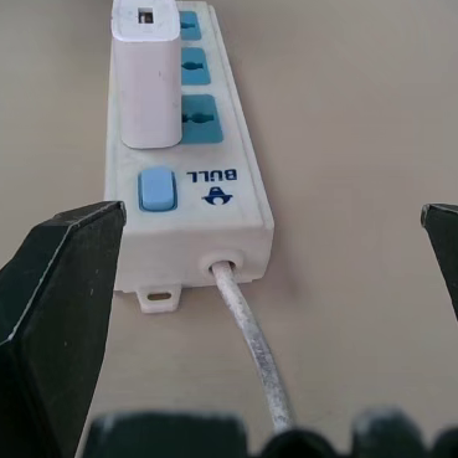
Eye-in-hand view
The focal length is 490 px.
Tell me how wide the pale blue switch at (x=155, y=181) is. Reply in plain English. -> It measures about 0.013 m.
